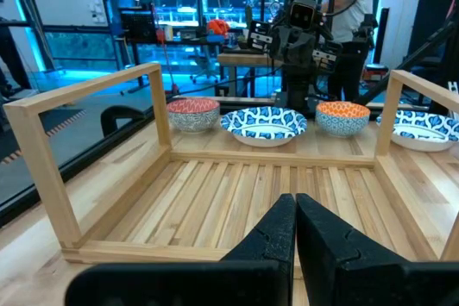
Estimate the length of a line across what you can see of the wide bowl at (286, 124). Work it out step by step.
Real size ≈ 17.5 cm
Edge pixels: (222, 127), (306, 127)
Size in the image = 306 - 222 = 84 px
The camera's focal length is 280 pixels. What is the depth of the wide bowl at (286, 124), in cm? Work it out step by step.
Distance = focal length · real size / size in the image = 280 · 17.5 / 84 = 58.3 cm
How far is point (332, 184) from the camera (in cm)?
43.9
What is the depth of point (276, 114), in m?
0.64
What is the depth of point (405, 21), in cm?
383.7
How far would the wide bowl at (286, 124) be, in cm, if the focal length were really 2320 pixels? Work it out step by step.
Distance = focal length · real size / size in the image = 2320 · 17.5 / 84 = 483.3 cm
